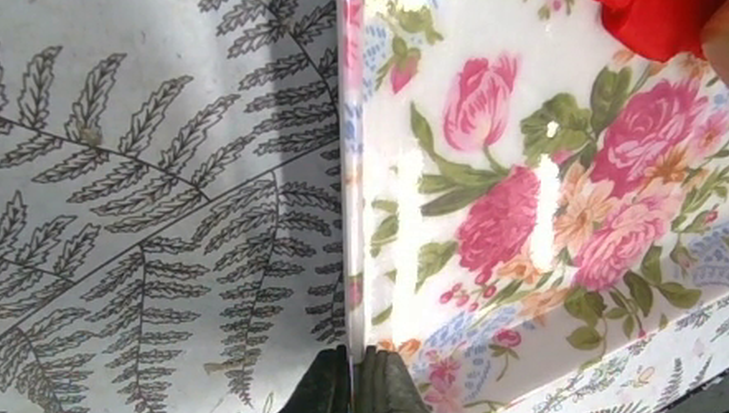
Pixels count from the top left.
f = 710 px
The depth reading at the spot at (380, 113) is twelve centimetres.
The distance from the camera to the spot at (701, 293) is twenty-two centimetres.
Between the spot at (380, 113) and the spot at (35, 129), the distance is five centimetres.
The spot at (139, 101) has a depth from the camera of ten centimetres.
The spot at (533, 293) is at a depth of eighteen centimetres.
